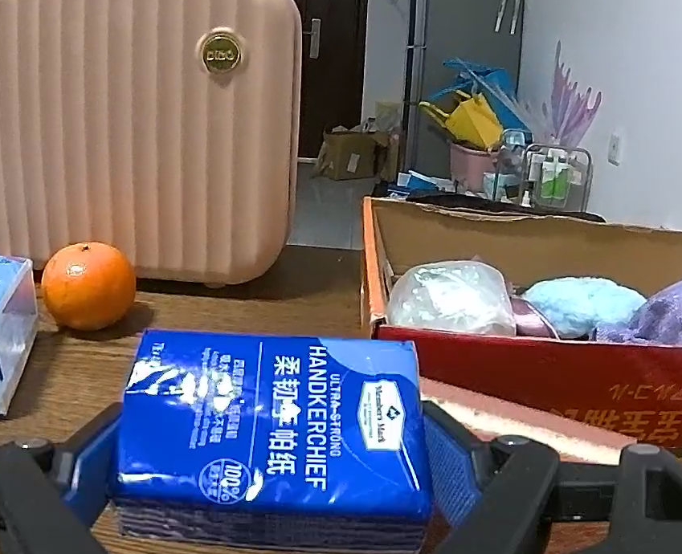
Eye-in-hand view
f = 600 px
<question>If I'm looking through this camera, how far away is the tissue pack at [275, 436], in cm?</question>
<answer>12.8 centimetres, roughly.</answer>
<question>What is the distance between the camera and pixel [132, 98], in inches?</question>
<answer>Roughly 14.9 inches.</answer>
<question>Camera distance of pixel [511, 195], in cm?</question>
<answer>It's about 214.6 centimetres away.</answer>
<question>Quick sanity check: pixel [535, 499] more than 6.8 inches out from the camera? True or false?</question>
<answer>False</answer>
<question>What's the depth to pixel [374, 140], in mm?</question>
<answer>Roughly 4145 millimetres.</answer>
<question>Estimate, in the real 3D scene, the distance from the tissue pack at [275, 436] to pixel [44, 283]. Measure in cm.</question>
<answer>My estimate is 28.5 centimetres.</answer>
